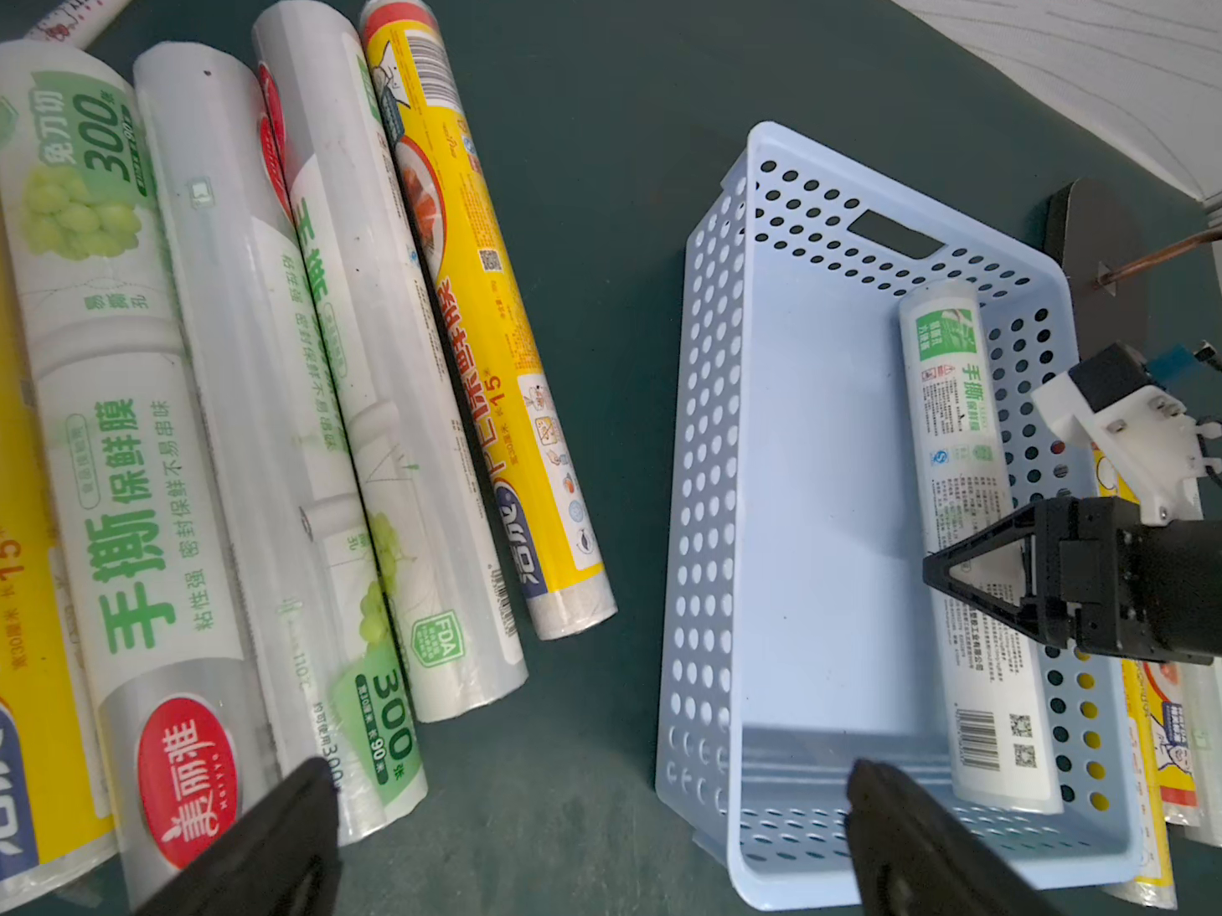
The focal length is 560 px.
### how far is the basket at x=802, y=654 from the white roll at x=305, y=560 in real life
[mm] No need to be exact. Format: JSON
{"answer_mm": 268}

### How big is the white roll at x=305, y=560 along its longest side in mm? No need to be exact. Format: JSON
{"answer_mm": 294}

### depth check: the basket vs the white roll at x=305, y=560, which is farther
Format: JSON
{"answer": "basket"}

